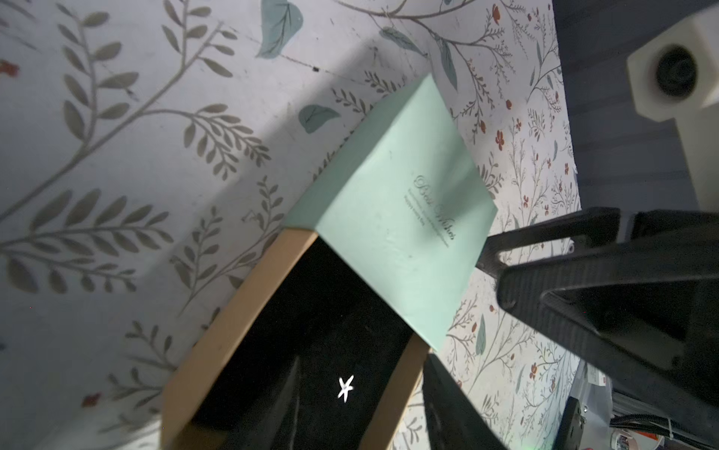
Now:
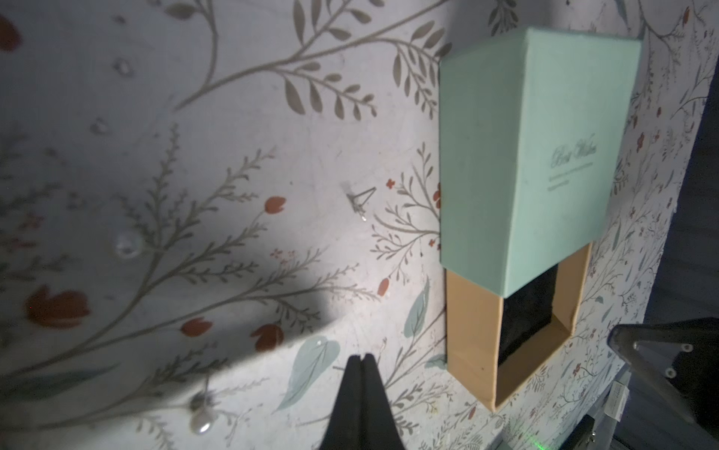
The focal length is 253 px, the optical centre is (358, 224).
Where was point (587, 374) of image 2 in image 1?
[549, 366]
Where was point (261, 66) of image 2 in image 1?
out of view
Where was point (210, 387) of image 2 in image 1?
out of view
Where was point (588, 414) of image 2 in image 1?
[570, 396]
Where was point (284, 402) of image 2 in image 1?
out of view
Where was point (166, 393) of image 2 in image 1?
out of view
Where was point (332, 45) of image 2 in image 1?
out of view
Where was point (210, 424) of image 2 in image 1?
out of view
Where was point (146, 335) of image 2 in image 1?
out of view
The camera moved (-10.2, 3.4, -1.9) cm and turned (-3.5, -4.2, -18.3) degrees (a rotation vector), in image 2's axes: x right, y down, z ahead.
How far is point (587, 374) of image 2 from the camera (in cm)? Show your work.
Same point in image 1: (549, 366)
Lens distortion: small, but non-square pixels can throw off triangulation
Depth by eye: about 33.8 cm
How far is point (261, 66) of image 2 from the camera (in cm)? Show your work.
Same point in image 1: out of view, so can't triangulate
Depth by eye: about 7.3 cm
